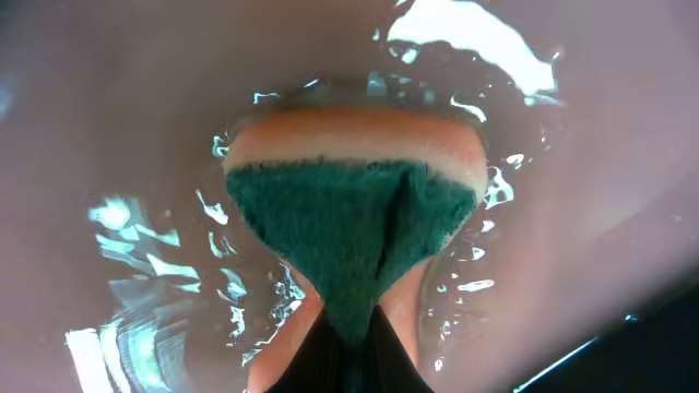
> The sponge at pixel (355, 223) and the spot at (662, 197): which of them is farther from the lens?
The spot at (662, 197)
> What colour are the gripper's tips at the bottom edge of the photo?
The gripper's tips are black.
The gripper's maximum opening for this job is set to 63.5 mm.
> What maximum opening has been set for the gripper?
63.5 mm
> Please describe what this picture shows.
A dark gripper is pinching a soft, two-coloured sponge above a blurred, pale surface with shiny, wet-looking highlights around it.
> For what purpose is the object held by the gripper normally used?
Scrubbing and cleaning surfaces
